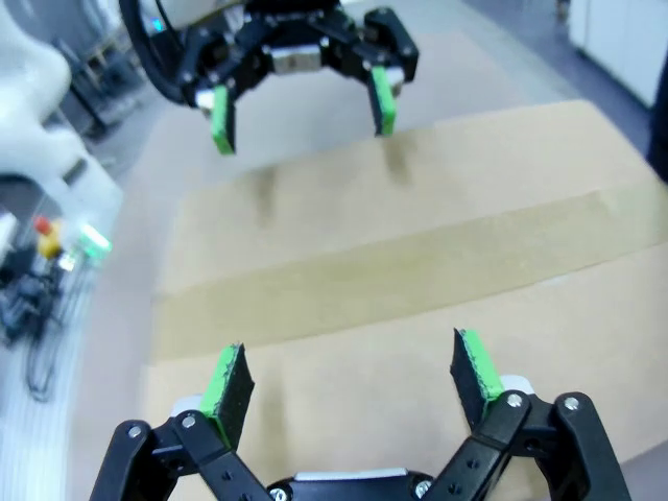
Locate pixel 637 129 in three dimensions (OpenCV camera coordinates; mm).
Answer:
(1542, -643, 1443)

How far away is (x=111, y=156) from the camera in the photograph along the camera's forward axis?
242.1cm

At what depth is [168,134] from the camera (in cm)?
59.7

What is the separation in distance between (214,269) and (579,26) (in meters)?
2.727

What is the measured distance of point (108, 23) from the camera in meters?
2.925

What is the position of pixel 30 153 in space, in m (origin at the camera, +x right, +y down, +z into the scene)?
(-0.454, -0.151, 0.423)

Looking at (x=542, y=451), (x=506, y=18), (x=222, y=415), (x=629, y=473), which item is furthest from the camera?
(x=506, y=18)

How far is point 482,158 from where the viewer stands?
22.1 centimetres

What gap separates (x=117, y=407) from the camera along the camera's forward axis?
31.0cm

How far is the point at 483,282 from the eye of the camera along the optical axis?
170 millimetres

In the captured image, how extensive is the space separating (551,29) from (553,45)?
312 millimetres

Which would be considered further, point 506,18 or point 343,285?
point 506,18

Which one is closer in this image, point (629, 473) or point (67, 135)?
point (629, 473)

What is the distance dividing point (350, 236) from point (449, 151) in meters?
0.087

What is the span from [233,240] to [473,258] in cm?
14.5

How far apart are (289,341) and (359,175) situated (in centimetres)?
10.7

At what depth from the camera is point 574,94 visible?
168.3 centimetres

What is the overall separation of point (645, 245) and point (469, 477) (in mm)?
183

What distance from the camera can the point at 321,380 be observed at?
0.159 meters

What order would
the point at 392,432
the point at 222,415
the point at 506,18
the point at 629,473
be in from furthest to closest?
the point at 506,18, the point at 629,473, the point at 392,432, the point at 222,415

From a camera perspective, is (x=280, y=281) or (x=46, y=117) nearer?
(x=280, y=281)

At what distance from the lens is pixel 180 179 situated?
1.647 ft

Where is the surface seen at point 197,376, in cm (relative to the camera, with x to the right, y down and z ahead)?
(-7.0, 6.1, 17.7)
